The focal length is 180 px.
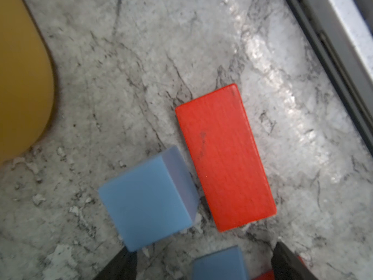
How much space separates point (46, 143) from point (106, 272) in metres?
0.071

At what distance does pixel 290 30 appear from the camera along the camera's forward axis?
84 mm

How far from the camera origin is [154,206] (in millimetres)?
71

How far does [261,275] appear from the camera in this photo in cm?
9.6

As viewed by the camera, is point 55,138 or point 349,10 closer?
point 349,10

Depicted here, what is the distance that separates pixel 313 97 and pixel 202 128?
5.7 cm

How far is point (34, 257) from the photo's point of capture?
114 mm

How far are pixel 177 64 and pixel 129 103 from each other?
30 millimetres

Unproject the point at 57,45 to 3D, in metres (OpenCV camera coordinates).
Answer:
(-0.064, -0.044, 0.099)

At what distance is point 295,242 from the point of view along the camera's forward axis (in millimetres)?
93

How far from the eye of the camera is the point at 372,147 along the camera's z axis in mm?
85

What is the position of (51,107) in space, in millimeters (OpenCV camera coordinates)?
(-65, -14, 95)

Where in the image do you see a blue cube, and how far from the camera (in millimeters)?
(149, 202), 71 millimeters

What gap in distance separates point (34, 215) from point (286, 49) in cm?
15.9

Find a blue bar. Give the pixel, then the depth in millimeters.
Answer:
(219, 279), 84 millimeters

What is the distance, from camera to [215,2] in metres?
0.088

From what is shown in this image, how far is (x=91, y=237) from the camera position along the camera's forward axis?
10.8 centimetres

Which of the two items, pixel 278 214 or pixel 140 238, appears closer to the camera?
pixel 140 238
